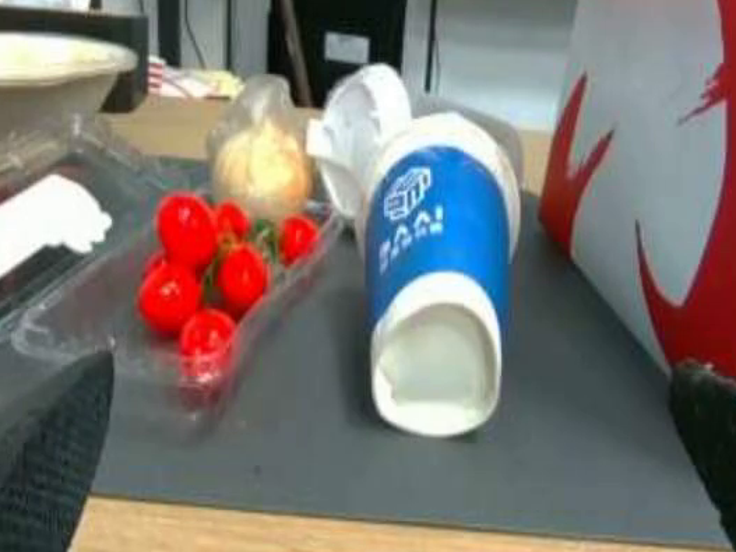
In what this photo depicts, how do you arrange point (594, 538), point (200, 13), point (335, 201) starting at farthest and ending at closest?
point (200, 13)
point (335, 201)
point (594, 538)

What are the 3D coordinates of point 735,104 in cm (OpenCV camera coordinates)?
(16.7, -5.8, 32.1)

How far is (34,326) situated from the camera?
1.096ft

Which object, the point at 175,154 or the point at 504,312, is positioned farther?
the point at 175,154

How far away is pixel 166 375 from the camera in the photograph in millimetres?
300

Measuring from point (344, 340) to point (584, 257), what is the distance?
0.642 ft

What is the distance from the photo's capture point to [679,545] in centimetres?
27.3

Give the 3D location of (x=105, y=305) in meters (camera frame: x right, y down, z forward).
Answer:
(-0.147, 0.012, 0.370)

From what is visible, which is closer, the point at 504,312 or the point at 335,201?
the point at 504,312

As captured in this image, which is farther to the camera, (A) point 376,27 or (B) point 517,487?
(A) point 376,27

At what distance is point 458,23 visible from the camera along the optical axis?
2717 mm

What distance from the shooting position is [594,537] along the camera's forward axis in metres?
0.272

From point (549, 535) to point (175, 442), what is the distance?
6.34 inches

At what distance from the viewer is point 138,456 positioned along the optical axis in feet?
0.920

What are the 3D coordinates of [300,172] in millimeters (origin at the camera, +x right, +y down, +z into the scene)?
(-51, -57, 509)

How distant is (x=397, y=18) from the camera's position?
8.837ft

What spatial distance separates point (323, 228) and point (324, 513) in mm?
215

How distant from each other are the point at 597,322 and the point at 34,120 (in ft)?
1.420

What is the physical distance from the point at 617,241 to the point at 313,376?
210 millimetres

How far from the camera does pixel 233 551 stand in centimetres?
24.7

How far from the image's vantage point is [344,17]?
2.694 m

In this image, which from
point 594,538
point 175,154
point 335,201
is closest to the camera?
point 594,538

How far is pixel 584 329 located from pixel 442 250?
153 millimetres
